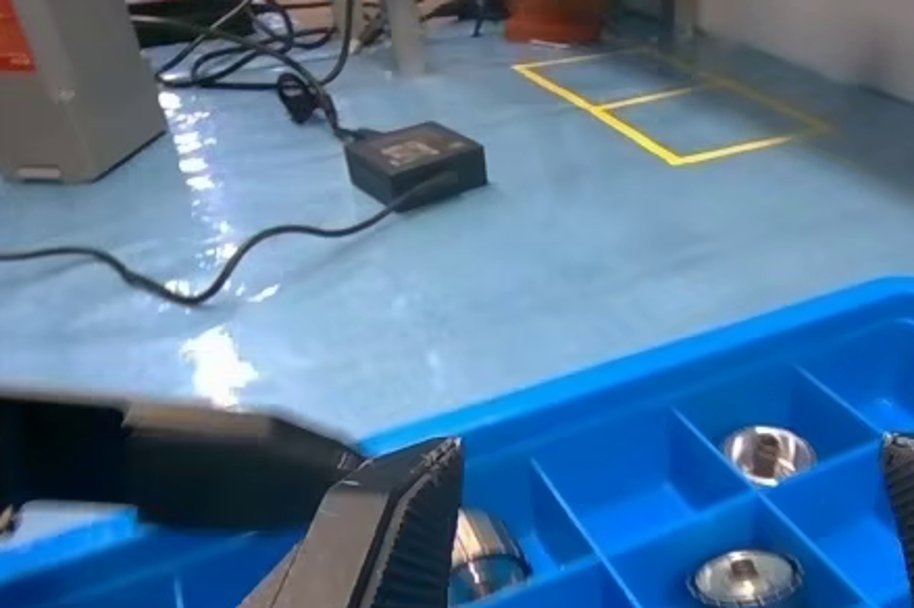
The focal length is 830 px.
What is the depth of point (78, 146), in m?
0.594
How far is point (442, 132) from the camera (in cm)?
60.4
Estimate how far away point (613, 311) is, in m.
0.443
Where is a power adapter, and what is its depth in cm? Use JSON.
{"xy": [390, 163], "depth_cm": 55.8}
